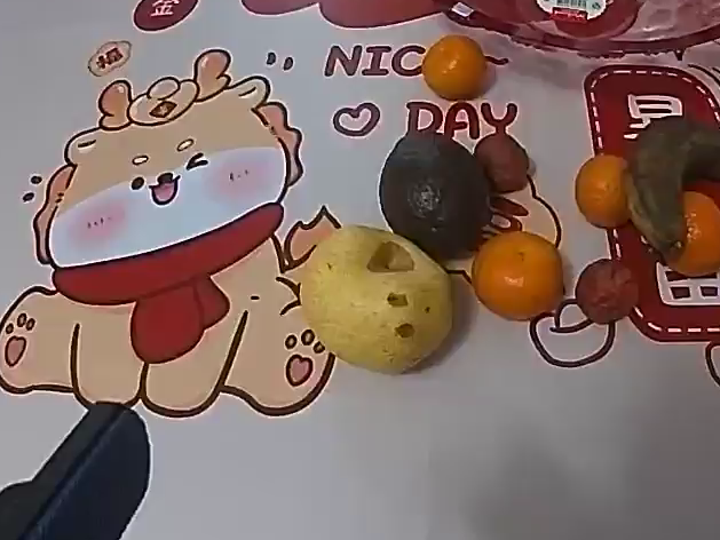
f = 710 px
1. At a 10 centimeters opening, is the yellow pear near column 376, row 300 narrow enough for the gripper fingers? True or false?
true
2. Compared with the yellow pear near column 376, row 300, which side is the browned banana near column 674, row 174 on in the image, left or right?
right
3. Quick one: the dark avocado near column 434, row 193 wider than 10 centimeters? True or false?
false
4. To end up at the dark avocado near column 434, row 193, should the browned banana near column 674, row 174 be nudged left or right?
left
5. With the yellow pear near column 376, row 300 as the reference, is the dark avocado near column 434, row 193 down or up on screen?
up
